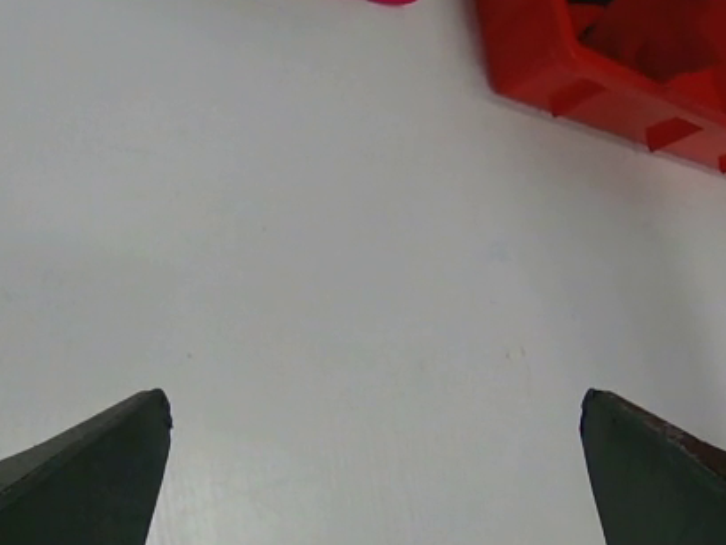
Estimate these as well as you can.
Tell which is farther away: the spot at pixel <558, 267> or the spot at pixel <384, 469>. Format: JSON
Answer:
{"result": "spot at pixel <558, 267>"}
If I'm looking through this camera, how far away is the spot at pixel <622, 286> in m? Format: JSON
Answer:
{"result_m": 0.556}
Range to the spot at pixel <197, 102> in m? Format: JSON
Answer:
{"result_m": 0.364}
Find the depth of the spot at pixel <78, 453>. (in m) Format: JSON
Answer:
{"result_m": 0.104}
How far back from the lens is the spot at pixel <205, 206> in m? Format: JSON
Answer:
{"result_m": 0.347}
Is it more than 0.19 meters from the camera to the spot at pixel <545, 352>? Format: JSON
Answer:
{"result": true}
